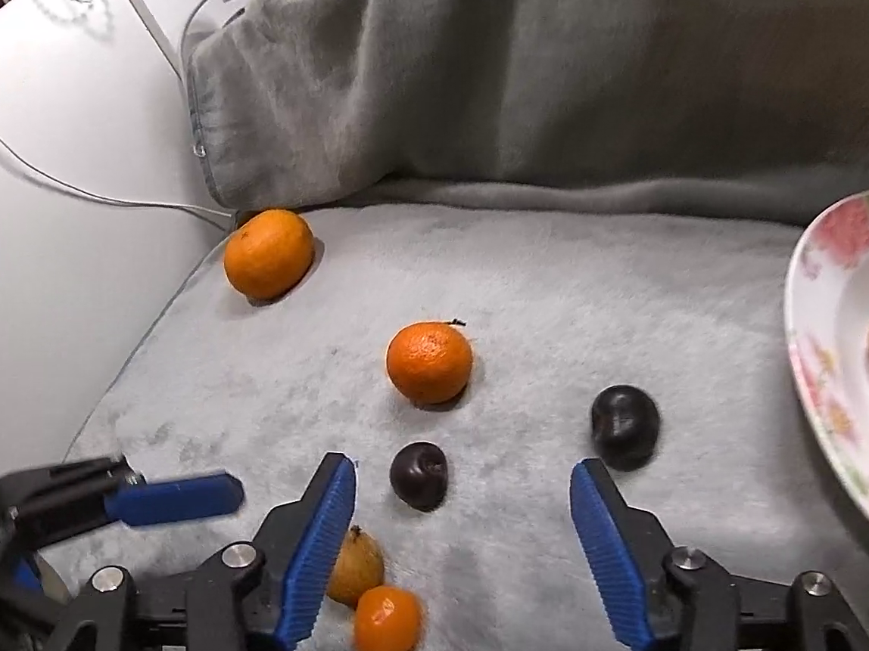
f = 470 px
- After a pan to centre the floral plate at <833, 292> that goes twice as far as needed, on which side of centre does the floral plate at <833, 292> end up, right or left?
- left
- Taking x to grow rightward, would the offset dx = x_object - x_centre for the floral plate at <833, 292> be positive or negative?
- positive
